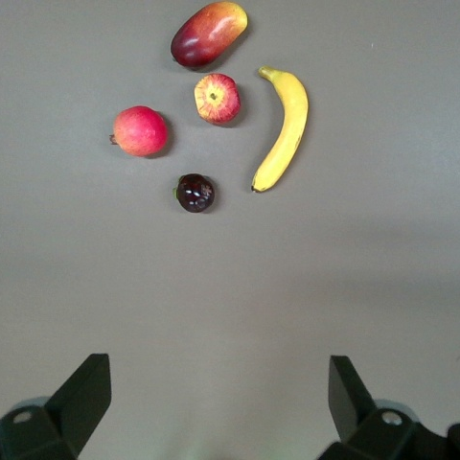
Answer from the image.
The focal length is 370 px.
Any idea how wide the streaked red apple at x=217, y=96 is in millimeters? Leave out the unit. Answer: 63
Edge to edge, how wide is the plain pinkish-red round fruit in millimeters? Leave out the unit. Answer: 80
From this vantage point, how far off is the streaked red apple at x=217, y=96 in millimeters? Leave out the unit. Answer: 532
